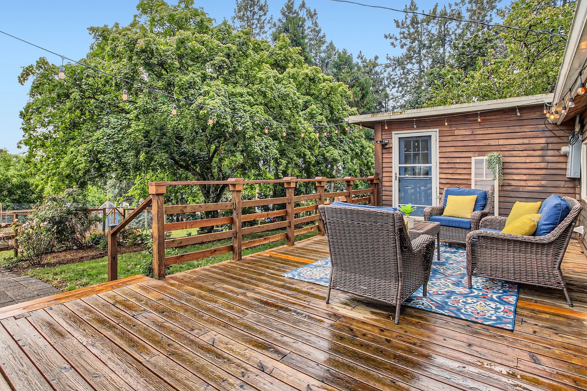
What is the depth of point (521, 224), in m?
2.945
